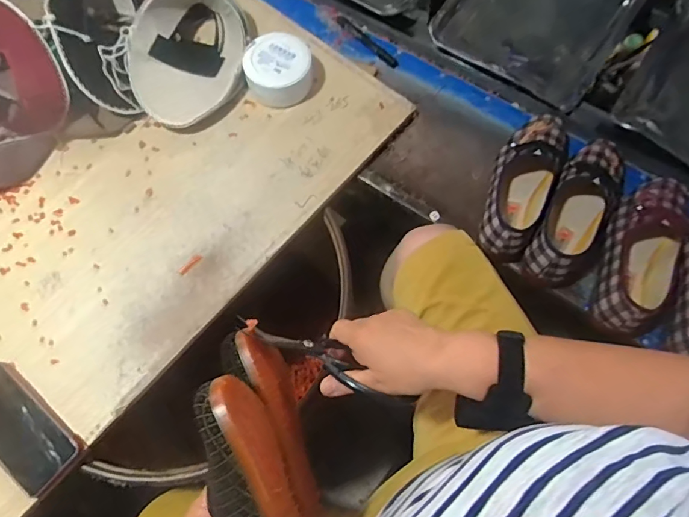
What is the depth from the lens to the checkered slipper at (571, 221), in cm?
62.3
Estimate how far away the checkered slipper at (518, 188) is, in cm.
64.1
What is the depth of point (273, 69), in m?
0.680
